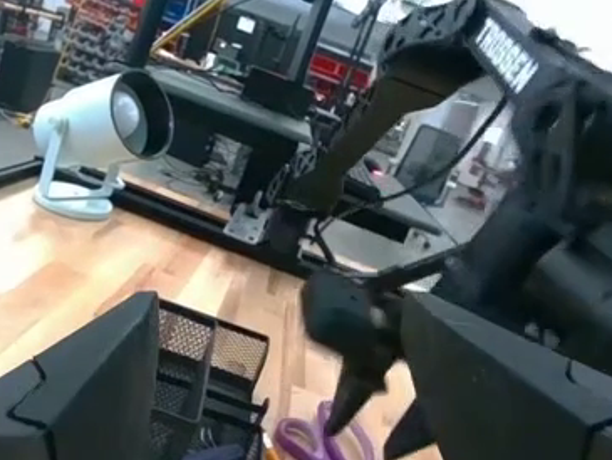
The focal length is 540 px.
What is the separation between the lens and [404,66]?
525 mm

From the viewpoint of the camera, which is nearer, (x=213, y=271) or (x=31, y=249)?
(x=31, y=249)

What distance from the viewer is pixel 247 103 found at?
1175 mm

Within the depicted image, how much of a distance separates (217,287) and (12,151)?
3164 millimetres

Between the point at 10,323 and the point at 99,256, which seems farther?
the point at 99,256

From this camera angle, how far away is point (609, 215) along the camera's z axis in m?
0.283

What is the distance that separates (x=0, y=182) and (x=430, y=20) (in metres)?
0.515

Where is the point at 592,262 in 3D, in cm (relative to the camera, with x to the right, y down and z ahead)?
(13.3, 1.5, 27.5)

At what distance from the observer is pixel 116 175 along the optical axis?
724 mm

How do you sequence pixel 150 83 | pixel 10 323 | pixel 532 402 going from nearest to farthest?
1. pixel 532 402
2. pixel 10 323
3. pixel 150 83

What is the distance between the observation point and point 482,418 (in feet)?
0.272

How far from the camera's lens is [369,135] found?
0.620 m

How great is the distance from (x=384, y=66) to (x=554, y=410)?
0.502 metres

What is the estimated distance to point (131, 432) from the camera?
8.3 centimetres

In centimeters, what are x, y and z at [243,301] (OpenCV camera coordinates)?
(-7.1, 8.0, 60.8)

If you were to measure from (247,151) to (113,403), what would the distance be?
3.362 feet

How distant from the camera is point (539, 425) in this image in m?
0.071

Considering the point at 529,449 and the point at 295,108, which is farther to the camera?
the point at 295,108

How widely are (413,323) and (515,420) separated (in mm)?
32

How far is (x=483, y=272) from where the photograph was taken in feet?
1.058

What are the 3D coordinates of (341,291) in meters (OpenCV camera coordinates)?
(0.020, 0.037, 0.333)

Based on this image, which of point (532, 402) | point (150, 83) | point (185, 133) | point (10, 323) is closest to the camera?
point (532, 402)

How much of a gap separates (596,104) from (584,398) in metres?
0.255
